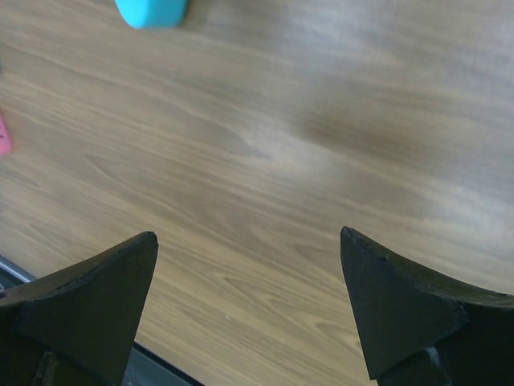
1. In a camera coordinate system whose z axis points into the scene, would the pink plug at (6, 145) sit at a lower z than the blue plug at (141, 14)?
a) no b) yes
a
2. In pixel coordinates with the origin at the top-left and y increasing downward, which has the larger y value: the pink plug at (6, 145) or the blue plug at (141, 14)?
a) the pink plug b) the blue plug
a
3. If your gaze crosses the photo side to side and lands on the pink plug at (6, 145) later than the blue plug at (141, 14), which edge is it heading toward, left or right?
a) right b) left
b
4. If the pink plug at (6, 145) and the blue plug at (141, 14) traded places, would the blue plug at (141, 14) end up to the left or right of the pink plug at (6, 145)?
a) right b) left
b
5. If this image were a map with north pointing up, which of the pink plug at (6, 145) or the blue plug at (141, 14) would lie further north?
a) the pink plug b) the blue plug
b
